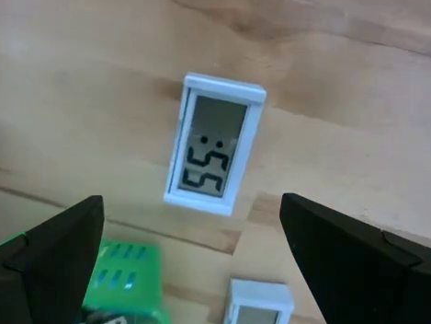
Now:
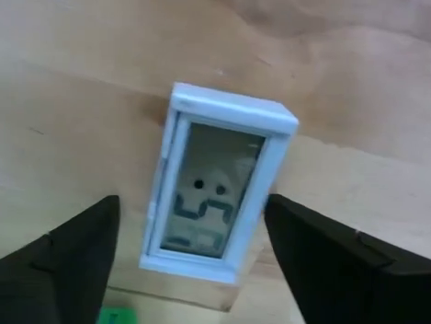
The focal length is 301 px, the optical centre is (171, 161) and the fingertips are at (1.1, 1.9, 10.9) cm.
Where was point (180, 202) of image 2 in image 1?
[191, 153]
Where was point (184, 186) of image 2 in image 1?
[194, 141]
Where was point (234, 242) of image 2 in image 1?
[230, 184]
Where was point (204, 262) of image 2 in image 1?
[209, 200]
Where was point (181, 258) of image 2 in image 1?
[193, 196]
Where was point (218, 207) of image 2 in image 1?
[218, 157]
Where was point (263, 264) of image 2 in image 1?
[257, 212]
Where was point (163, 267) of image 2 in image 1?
[179, 202]
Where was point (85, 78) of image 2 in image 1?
[129, 69]
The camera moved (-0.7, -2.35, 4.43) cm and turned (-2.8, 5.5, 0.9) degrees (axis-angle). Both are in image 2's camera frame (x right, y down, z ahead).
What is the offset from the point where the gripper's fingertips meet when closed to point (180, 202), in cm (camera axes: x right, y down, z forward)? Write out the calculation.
Match in image 1: (191, 153)
Lens distortion: small
Corrected for the turn = (191, 153) rotated by (2.8, -5.5, -0.9) degrees = (162, 138)
Shift in y = 138 - 202 = -64 px
Pixels from centre = 138 - 161 = -23 px
Depth = (focal length * move down - pixels from centre * move ahead) / shift = (301 * (-2.35) - (-23) * 4.43) / (-64) = (-707.35 - (-101.89)) / (-64) = -605.46 / (-64) = 9.5 cm
Right of the camera = (x - centre x) * depth / focal length = (180 - 171) * 9.5 / 301 = 0.3 cm
Down from the camera = (y - centre y) * depth / focal length = (202 - 161) * 9.5 / 301 = 1.3 cm
From the fingertips = (right, down, depth) - fingertips = (0.3, 1.3, 9.5) - (1.1, 1.9, 10.9) = (-0.8, -0.6, -1.4) cm
Between the fingers? maybe
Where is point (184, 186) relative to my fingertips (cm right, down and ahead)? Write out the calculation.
Match in image 1: (194, 141)
Lens distortion: small
Corrected for the turn = (194, 141) rotated by (2.8, -5.5, -0.9) degrees = (165, 126)
Shift in y = 126 - 186 = -60 px
Pixels from centre = 126 - 161 = -35 px
Depth = (focal length * move down - pixels from centre * move ahead) / shift = (301 * (-2.35) - (-35) * 4.43) / (-60) = (-707.35 - (-155.05)) / (-60) = -552.3 / (-60) = 9.2 cm
Right of the camera = (x - centre x) * depth / focal length = (184 - 171) * 9.2 / 301 = 0.4 cm
Down from the camera = (y - centre y) * depth / focal length = (186 - 161) * 9.2 / 301 = 0.8 cm
From the fingertips = (right, down, depth) - fingertips = (0.4, 0.8, 9.2) - (1.1, 1.9, 10.9) = (-0.7, -1.1, -1.7) cm
Between the fingers? maybe
